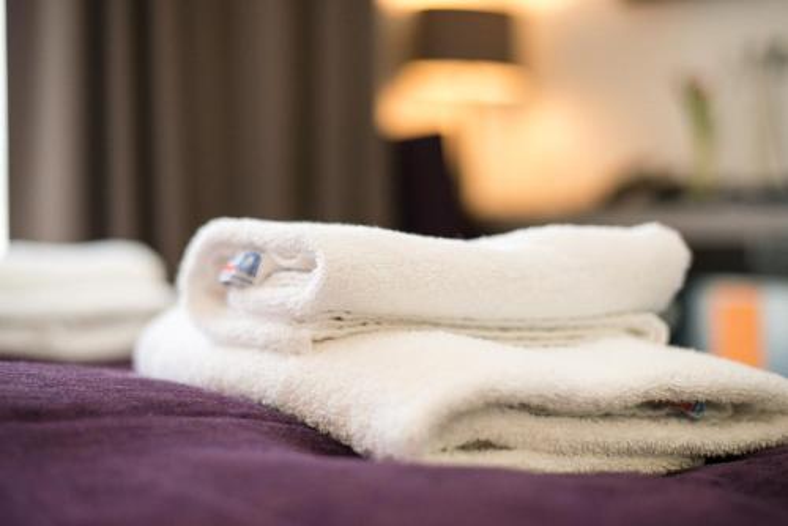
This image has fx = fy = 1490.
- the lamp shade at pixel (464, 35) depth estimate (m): 4.764
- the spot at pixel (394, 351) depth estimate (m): 2.168
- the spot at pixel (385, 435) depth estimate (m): 2.094
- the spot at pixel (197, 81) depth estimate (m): 4.451
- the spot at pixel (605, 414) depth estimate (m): 2.194
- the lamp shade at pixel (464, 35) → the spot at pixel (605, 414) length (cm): 274.3
